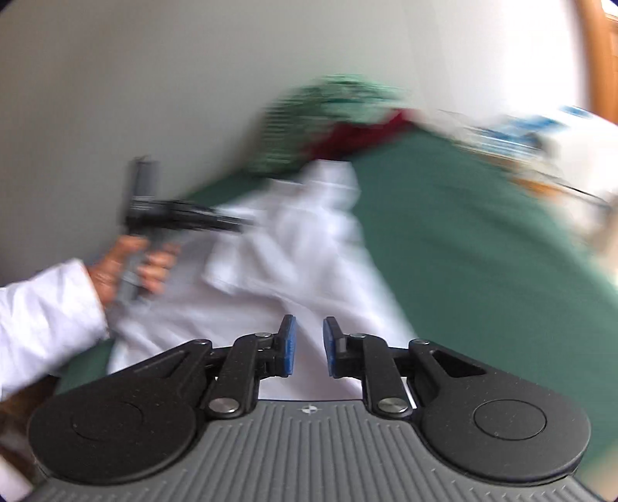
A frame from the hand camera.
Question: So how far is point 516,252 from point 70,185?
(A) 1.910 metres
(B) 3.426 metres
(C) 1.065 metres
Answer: (C)

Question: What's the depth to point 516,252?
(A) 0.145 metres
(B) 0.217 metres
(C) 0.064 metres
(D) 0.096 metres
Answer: (B)

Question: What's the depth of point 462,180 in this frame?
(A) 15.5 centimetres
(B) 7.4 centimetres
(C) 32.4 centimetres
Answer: (C)

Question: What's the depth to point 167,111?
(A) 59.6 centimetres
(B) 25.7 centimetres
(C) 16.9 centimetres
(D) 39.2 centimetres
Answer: (A)

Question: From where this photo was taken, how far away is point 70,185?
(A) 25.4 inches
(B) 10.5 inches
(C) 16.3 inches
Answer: (A)

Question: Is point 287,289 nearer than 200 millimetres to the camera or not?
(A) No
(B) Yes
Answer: (A)

